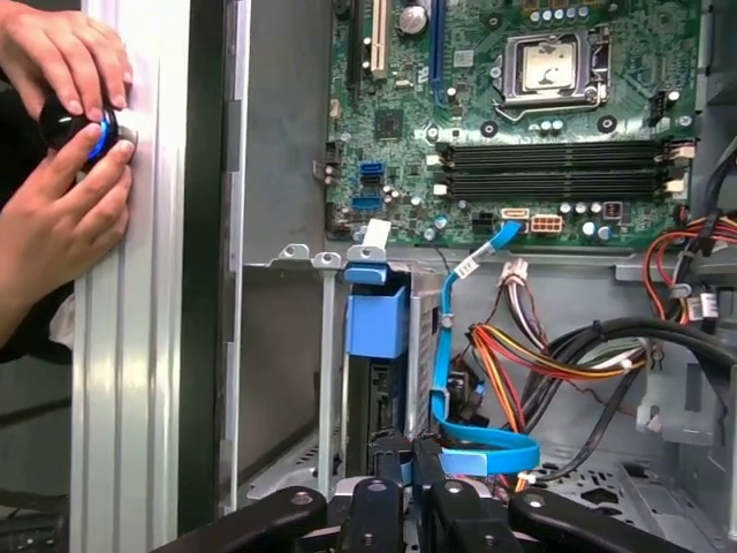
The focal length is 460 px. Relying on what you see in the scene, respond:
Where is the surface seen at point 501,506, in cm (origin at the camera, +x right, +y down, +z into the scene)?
(3.2, 5.4, 10.9)

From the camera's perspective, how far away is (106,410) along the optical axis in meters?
0.440

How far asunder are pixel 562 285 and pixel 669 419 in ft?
0.342

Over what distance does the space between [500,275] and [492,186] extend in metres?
0.063

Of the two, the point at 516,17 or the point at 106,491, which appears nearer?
the point at 516,17

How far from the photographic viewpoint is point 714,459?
0.244 metres

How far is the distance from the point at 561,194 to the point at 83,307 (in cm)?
44.3

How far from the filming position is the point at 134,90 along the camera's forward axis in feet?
1.396

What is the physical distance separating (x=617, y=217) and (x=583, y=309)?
66mm

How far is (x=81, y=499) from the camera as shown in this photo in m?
0.448

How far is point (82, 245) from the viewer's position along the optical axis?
0.413 metres

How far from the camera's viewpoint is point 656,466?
0.303 m

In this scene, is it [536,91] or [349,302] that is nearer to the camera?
[349,302]

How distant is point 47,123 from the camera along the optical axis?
0.398 metres

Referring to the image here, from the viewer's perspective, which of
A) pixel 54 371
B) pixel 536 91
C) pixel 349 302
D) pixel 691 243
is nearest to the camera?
pixel 349 302

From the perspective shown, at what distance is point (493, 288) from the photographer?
0.329m

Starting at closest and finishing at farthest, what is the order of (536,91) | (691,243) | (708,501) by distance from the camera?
1. (708,501)
2. (691,243)
3. (536,91)

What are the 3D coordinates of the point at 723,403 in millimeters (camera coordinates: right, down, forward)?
(153, 53, 194)

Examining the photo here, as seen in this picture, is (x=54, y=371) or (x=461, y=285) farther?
(x=54, y=371)

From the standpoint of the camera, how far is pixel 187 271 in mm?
206

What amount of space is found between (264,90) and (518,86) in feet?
0.560

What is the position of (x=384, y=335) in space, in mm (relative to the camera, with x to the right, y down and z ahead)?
(7, 23, 198)

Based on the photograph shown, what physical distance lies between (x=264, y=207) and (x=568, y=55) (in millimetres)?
224
